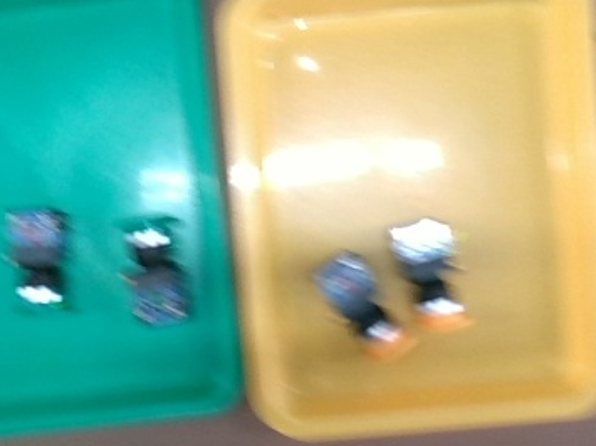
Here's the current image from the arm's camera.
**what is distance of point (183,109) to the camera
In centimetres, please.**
49.0

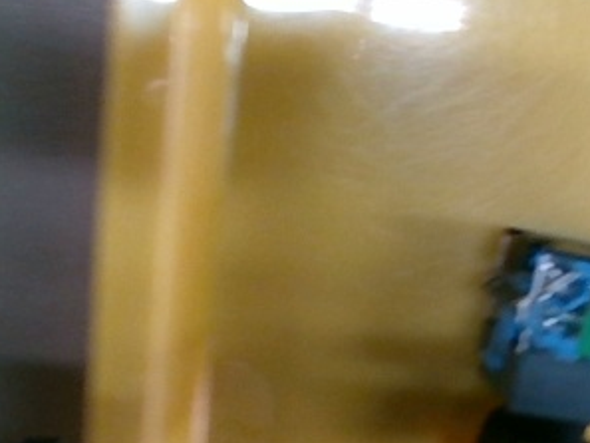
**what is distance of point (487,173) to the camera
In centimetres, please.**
19.4

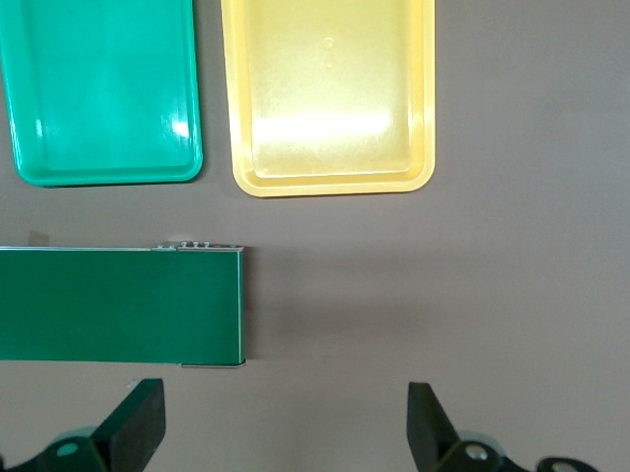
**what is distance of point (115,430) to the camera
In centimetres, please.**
11.4

